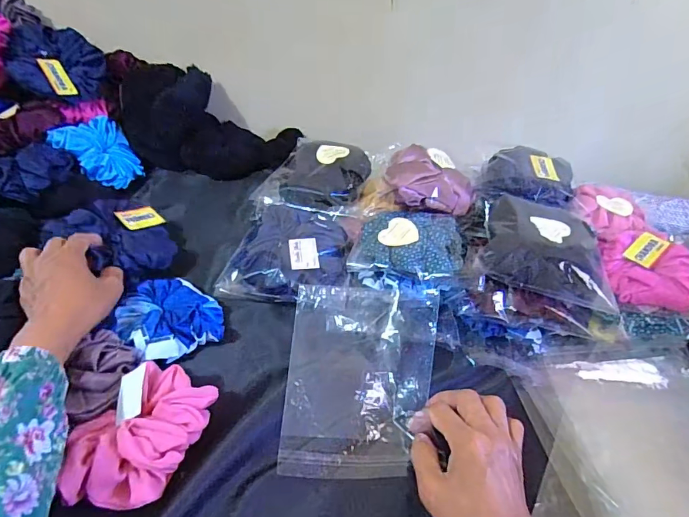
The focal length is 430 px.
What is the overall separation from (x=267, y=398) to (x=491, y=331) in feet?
0.828

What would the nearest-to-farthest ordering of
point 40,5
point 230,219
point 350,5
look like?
point 230,219, point 40,5, point 350,5

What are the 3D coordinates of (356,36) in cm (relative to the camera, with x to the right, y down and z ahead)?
(2.4, -43.8, 85.8)

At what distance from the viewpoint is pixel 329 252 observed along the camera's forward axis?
1.610ft

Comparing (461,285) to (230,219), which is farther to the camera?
(230,219)

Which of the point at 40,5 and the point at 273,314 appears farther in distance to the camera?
the point at 40,5

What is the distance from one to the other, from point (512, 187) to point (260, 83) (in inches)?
23.39

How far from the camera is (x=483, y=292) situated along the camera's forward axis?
46.1 cm

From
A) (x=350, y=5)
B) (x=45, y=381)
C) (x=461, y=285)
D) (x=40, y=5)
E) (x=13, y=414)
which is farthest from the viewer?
(x=350, y=5)

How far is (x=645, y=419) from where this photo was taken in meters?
0.418

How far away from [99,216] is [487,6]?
2.295 feet

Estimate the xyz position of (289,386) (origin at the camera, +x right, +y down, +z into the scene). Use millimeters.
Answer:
(-51, 119, 403)

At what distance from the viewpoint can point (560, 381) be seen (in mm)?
440

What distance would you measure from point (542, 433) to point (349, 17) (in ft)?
2.604

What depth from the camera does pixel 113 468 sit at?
0.333 m

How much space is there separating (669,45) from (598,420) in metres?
0.536

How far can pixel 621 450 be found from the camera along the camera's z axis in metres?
0.396

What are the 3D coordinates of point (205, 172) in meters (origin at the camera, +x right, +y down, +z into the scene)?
(-0.229, -0.143, 0.723)

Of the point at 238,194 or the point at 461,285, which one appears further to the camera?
the point at 238,194

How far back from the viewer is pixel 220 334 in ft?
1.493

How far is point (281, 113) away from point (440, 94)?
0.330 meters

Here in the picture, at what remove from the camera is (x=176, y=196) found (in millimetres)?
672

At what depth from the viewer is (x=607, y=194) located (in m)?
0.571
